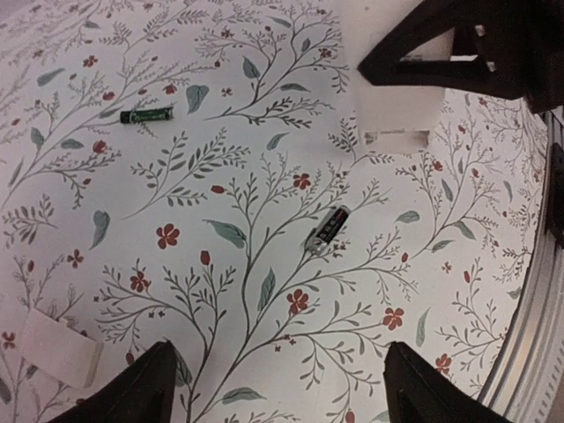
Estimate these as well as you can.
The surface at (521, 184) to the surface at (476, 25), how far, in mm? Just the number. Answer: 306
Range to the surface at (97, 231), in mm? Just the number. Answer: 180
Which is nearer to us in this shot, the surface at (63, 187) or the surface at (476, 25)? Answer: surface at (476, 25)
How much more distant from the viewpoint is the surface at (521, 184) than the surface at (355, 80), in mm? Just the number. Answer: 141
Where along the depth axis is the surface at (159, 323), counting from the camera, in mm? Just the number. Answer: 168
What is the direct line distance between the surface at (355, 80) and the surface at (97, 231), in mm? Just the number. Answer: 188
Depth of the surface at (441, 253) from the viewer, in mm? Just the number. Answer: 227
